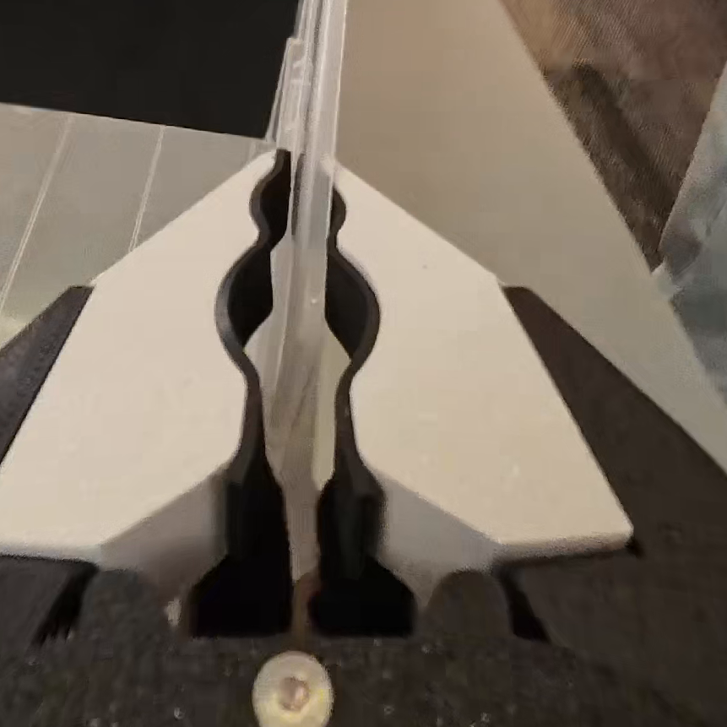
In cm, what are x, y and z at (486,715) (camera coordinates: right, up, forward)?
(0.8, -2.4, 5.6)

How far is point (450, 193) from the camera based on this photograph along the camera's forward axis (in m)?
0.27

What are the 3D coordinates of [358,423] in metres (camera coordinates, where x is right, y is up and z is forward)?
(-0.001, -0.006, 0.078)

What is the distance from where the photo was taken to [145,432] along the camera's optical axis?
0.248ft

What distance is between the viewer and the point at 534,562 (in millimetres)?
69

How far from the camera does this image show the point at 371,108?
0.29 meters

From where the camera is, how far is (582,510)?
0.07m

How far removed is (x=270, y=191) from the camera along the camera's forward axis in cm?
11.5

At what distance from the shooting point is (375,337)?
0.292 ft

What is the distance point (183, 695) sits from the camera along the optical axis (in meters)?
0.05

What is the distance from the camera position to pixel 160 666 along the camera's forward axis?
2.19 inches
